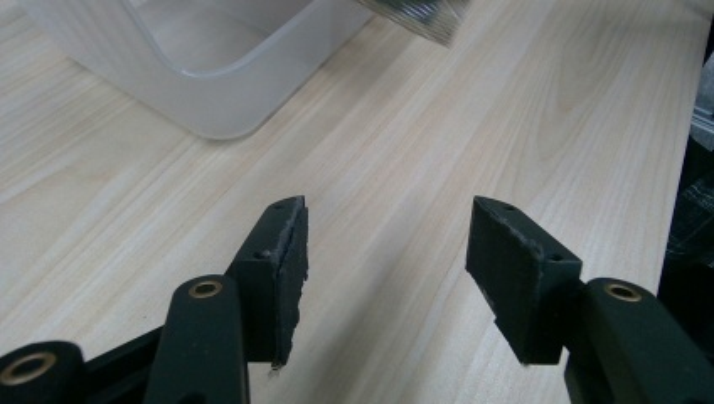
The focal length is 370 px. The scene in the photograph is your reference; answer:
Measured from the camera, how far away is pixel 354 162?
0.612 feet

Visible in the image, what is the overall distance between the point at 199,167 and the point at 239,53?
80mm

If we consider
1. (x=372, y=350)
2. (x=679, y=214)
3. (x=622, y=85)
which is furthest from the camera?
(x=679, y=214)

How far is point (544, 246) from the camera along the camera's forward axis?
0.074 m

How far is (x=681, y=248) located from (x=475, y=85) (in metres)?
0.184

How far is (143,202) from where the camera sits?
0.165 metres

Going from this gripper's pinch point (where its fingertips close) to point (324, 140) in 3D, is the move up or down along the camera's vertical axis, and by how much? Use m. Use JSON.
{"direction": "up", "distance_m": 0.039}

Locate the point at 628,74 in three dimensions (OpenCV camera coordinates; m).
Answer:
(0.182, -0.084, 0.240)

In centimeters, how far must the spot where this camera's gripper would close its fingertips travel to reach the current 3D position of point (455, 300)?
6.6

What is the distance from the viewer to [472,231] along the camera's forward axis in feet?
0.325

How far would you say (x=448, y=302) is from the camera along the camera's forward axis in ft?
0.512

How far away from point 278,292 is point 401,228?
0.352 feet

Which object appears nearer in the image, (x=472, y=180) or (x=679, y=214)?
(x=472, y=180)

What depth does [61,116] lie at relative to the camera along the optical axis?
18.3 centimetres

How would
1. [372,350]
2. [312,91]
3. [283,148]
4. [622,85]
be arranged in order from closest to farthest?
[372,350] → [283,148] → [312,91] → [622,85]

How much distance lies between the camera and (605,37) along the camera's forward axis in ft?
0.844

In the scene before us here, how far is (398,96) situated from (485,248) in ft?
0.459

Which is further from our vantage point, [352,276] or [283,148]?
[283,148]

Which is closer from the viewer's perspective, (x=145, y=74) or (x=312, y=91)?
(x=145, y=74)

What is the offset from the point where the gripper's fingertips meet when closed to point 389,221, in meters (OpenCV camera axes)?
(0.006, 0.003, 0.060)

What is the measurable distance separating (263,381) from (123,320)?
6.0 cm

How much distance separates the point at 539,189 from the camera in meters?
0.189

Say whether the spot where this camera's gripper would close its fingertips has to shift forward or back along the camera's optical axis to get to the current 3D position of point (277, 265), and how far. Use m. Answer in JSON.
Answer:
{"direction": "back", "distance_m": 0.042}

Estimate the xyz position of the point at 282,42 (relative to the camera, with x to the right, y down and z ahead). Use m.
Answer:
(-0.031, -0.068, 0.156)

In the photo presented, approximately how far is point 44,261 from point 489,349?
18.6cm

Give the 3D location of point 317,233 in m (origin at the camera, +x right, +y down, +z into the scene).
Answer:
(-0.017, 0.014, 0.166)

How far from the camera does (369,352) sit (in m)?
0.143
